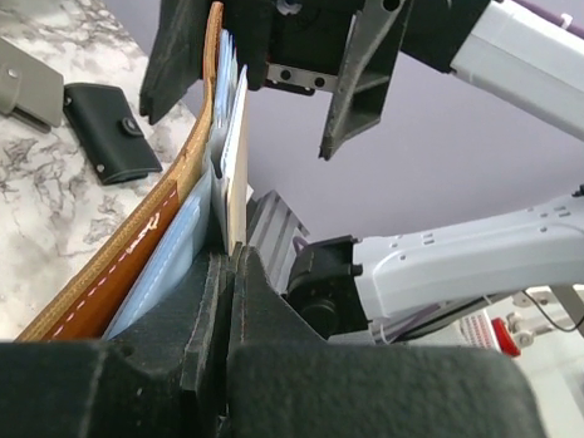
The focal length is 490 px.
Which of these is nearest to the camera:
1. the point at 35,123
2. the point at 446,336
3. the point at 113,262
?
the point at 113,262

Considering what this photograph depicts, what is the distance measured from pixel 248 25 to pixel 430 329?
0.655m

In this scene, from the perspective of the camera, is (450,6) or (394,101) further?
(394,101)

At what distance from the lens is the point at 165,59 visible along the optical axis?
0.219m

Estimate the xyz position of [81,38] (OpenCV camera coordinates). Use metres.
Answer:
(-0.244, -0.209, 0.541)

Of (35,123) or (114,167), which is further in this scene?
(114,167)

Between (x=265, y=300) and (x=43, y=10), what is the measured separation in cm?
54.5

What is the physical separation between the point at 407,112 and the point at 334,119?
49.9 cm

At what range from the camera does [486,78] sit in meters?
0.329

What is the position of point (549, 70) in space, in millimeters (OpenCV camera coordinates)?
(166, -96, 324)

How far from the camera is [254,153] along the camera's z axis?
0.743 meters

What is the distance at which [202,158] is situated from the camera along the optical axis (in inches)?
4.93

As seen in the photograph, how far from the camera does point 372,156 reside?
711 mm

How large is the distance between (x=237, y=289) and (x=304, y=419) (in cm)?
7.6

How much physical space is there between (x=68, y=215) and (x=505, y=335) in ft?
4.030

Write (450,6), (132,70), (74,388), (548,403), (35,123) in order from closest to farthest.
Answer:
(74,388)
(450,6)
(35,123)
(132,70)
(548,403)

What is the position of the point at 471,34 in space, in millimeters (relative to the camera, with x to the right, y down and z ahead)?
(113, -117, 314)

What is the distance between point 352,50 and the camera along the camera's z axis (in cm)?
21.6

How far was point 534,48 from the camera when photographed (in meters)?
0.317

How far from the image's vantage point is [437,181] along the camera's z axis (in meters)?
0.709

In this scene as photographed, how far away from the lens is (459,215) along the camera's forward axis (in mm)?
726

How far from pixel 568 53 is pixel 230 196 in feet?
0.952

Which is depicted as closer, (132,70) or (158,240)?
(158,240)
